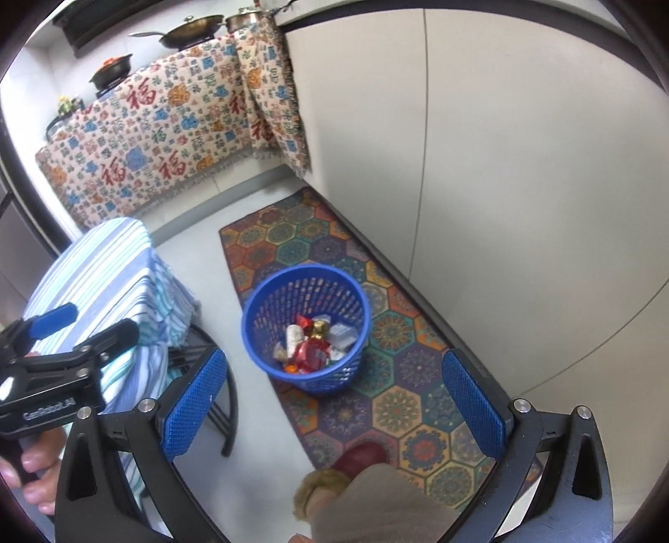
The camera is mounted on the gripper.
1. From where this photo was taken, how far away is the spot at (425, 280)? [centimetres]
57.2 centimetres
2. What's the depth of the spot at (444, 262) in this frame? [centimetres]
47.2 centimetres
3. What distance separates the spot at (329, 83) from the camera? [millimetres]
479 millimetres
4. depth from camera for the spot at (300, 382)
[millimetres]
409 millimetres
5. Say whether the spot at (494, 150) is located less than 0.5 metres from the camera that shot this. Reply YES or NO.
YES
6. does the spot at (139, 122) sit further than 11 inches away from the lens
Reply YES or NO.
YES
